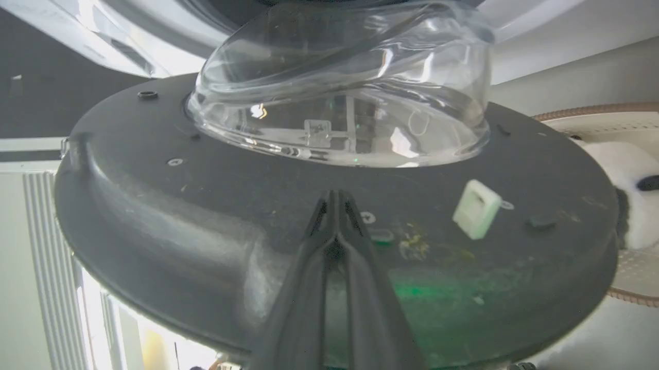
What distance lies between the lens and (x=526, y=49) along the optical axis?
1.158 feet

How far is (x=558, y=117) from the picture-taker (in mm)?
326

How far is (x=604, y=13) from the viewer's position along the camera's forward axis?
0.913 feet

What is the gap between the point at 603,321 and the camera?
16.70 inches

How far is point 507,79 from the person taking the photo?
0.470 m

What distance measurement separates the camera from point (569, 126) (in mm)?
344

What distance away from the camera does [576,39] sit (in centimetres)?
33.5

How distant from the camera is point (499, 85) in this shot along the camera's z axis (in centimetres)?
54.0
